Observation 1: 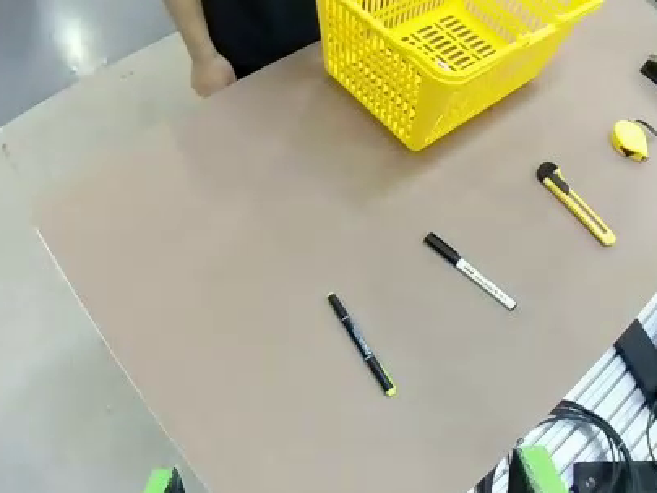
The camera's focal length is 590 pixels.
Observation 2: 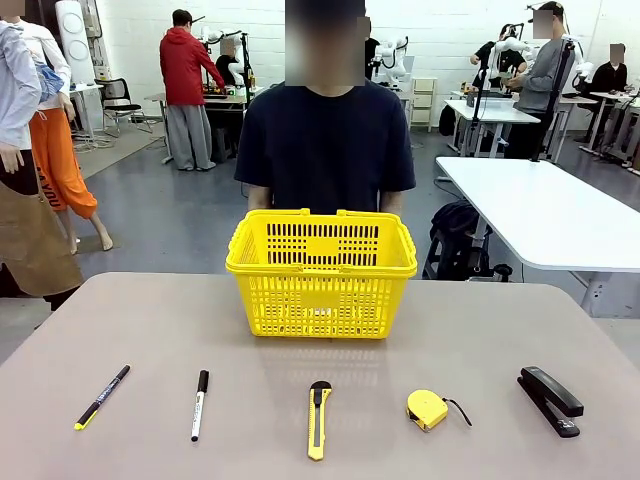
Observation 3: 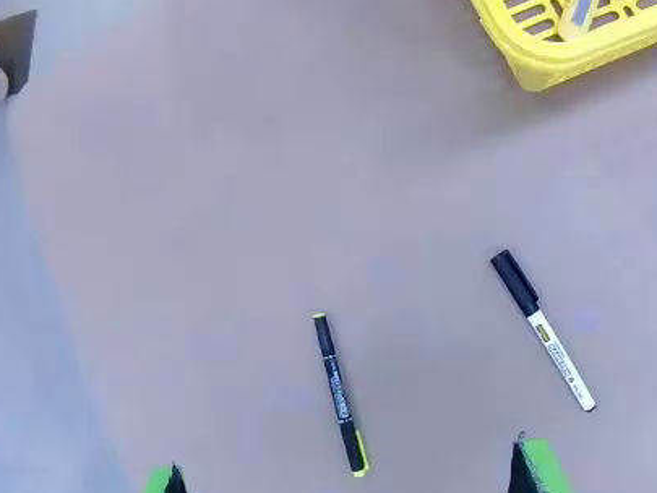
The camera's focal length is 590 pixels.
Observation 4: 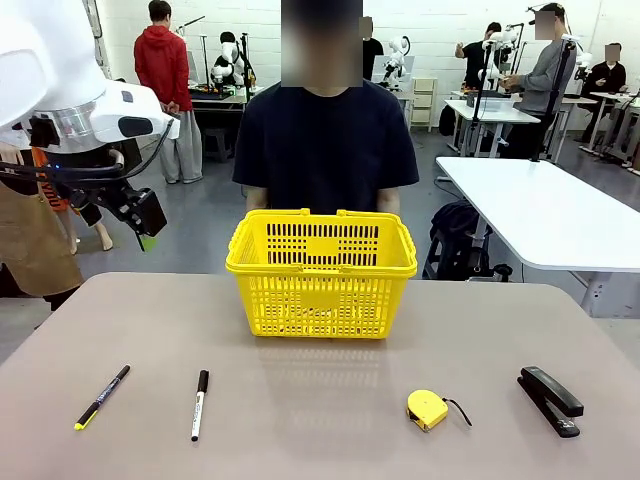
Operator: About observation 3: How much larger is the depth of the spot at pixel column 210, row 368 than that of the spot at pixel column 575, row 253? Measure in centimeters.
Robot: 6.9 cm
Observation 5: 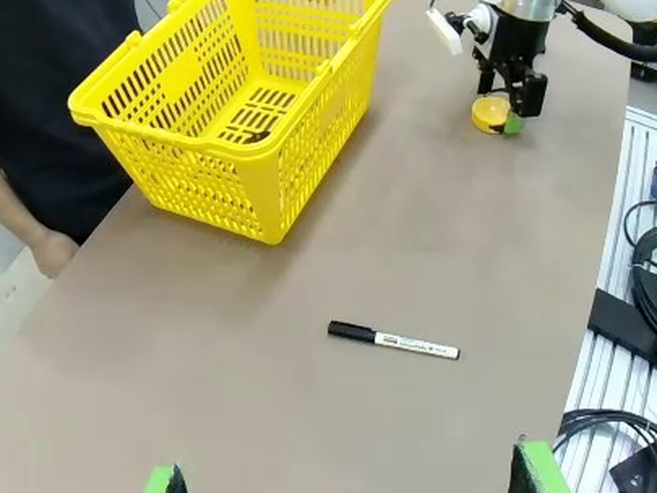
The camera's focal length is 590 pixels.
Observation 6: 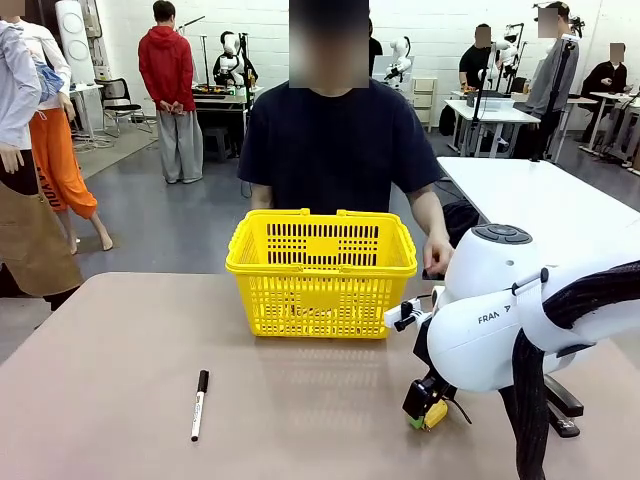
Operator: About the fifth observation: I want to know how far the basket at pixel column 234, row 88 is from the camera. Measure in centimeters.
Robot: 83.6 cm
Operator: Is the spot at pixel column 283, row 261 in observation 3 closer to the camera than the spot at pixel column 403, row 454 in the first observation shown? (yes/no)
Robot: Yes
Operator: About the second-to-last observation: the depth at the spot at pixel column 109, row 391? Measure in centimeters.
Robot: 58.0 cm
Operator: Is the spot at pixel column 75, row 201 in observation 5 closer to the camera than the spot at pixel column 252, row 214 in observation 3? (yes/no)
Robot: No
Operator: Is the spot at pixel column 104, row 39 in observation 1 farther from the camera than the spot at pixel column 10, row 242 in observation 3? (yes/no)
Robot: Yes
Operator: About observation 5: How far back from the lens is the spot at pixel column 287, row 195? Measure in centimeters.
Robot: 62.9 cm
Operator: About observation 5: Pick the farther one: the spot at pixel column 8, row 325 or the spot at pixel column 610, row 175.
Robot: The spot at pixel column 8, row 325
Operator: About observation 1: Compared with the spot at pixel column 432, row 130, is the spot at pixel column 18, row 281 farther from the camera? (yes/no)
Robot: Yes
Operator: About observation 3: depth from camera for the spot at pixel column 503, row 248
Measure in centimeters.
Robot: 42.4 cm
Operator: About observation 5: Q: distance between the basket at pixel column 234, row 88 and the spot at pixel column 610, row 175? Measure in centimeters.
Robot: 54.2 cm
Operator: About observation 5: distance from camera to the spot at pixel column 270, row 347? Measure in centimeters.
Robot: 60.1 cm
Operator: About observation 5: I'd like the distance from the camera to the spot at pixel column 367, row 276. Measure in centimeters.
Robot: 64.6 cm
